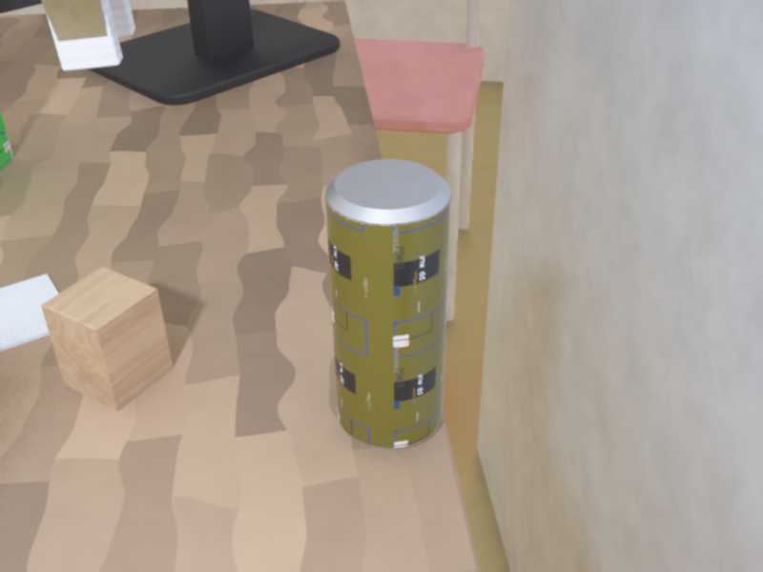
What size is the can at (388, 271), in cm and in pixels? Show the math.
Actual span ~ 13.8 cm
Edge pixels: (388, 159), (388, 448)
Span in the image = 448 - 159 = 289 px
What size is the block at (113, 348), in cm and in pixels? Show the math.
Actual span ~ 7.0 cm
Edge pixels: (91, 273), (130, 401)
Span in the image = sqrt((130 - 91)**2 + (401 - 273)**2) = 134 px
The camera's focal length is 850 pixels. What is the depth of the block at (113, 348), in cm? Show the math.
Distance = focal length * actual span / span in the image = 850 * 7.0 / 134 = 44.4 cm
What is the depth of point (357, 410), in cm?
40.2
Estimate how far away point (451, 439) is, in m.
1.520
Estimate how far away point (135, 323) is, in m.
0.431
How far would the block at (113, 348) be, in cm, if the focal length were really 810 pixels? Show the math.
Distance = focal length * actual span / span in the image = 810 * 7.0 / 134 = 42.3 cm
